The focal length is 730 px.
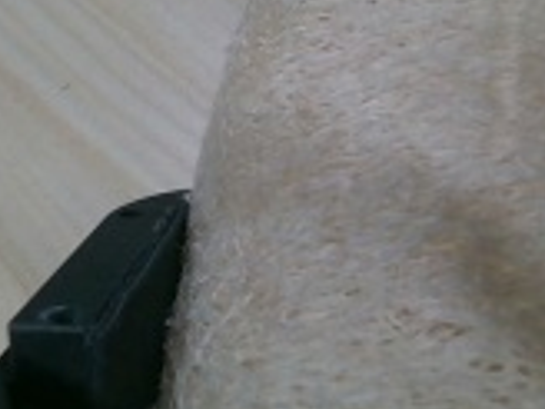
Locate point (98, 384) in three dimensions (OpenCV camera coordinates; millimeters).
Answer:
(-15, 16, 65)

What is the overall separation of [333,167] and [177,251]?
0.028 metres

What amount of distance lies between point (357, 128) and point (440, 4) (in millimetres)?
14

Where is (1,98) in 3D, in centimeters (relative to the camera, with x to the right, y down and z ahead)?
(-6.5, -2.6, 18.1)

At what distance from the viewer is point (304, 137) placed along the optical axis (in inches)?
2.49

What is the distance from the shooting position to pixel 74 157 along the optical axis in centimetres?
17.0

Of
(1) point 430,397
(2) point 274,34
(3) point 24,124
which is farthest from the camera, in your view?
(3) point 24,124

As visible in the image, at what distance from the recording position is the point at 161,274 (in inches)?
3.08

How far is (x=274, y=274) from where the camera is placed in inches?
2.34

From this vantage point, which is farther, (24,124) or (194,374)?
(24,124)

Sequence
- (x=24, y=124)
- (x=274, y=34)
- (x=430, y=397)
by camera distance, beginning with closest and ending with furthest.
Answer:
(x=430, y=397) < (x=274, y=34) < (x=24, y=124)

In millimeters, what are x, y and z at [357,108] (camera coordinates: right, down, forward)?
(7, -8, 62)

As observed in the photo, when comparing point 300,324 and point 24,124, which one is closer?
point 300,324

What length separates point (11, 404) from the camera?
65 mm

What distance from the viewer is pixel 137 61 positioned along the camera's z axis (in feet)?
0.596

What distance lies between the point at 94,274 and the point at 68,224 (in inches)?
3.61

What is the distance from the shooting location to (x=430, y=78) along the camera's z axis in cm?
6.1

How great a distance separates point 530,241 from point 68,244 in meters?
0.122

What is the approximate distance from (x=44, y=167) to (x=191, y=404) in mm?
122

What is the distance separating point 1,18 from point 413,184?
166 millimetres

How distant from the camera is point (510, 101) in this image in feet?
0.196

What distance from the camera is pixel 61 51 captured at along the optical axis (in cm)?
18.7

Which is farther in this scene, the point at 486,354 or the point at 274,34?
the point at 274,34
